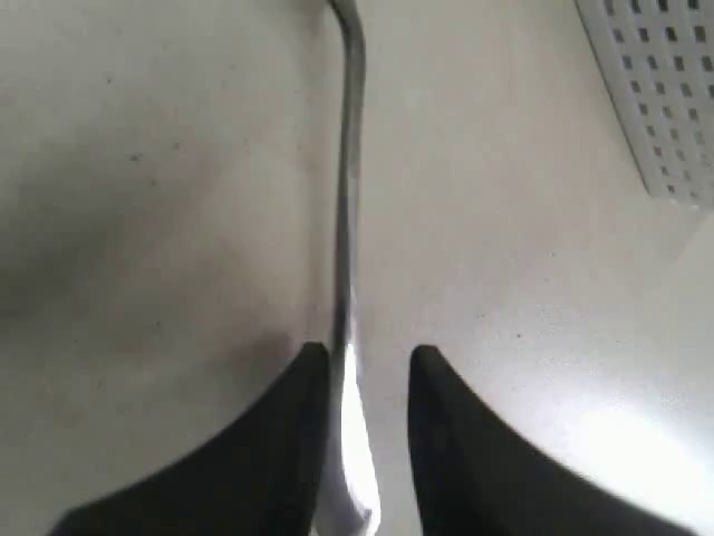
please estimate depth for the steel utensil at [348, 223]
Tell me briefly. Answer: It's about 13.7 cm away.
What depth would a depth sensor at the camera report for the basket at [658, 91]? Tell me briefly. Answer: Close to 16.8 cm.
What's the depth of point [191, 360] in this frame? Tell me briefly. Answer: 12.1 cm from the camera.
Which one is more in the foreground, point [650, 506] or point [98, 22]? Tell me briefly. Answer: Point [98, 22] is closer to the camera.
